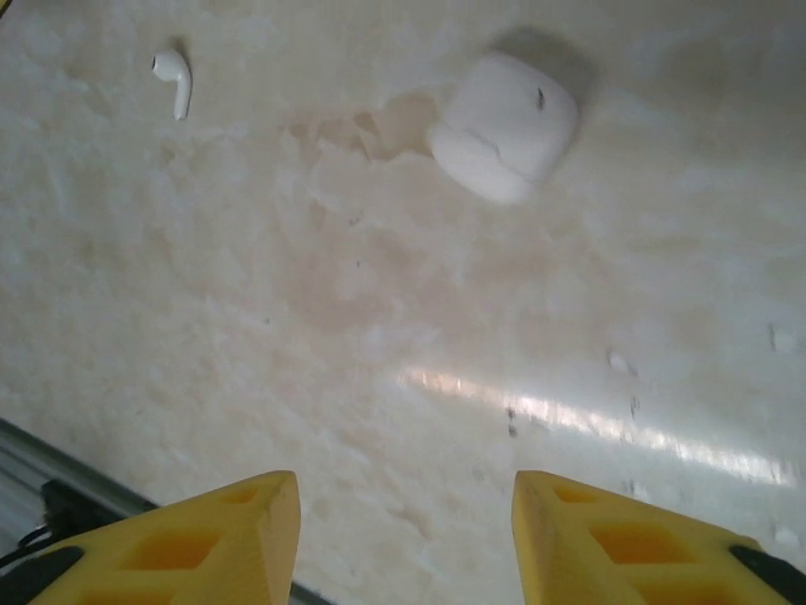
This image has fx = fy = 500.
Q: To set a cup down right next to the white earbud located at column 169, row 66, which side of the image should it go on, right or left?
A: left
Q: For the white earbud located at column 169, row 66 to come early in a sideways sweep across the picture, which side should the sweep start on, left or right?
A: left
